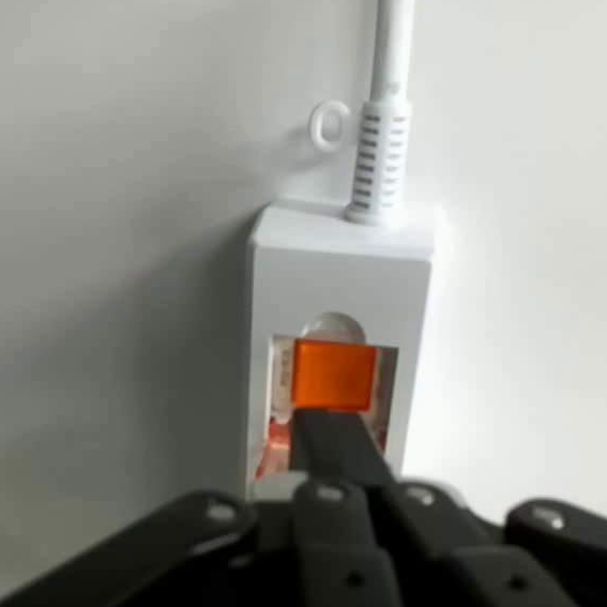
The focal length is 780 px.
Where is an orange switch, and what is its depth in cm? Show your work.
Location: (335, 365)
Edge pixels: (293, 371), (373, 379)
Size in pixels = sqrt((373 - 293)^2 + (379 - 371)^2) = 80 px
True size: about 2.3 cm
Depth = focal length * true size / size in pixels = 780 * 2.3 / 80 = 22.4 cm
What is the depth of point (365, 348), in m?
0.218
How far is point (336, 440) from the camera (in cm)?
15.1
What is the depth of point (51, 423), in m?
0.303
